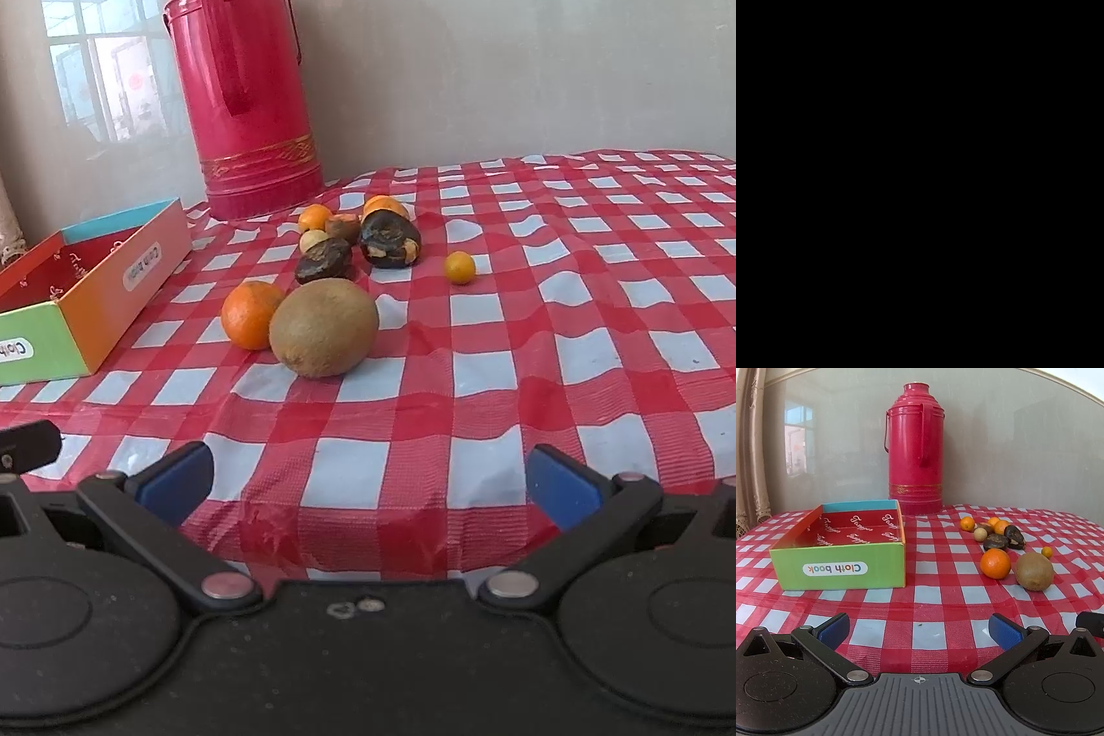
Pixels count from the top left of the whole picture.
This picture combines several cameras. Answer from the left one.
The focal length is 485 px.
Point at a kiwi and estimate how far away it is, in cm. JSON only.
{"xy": [324, 327], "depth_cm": 22.3}
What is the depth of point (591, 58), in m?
0.520
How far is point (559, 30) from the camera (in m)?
0.509
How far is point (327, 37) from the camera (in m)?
0.549
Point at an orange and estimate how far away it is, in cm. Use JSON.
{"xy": [251, 315], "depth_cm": 26.0}
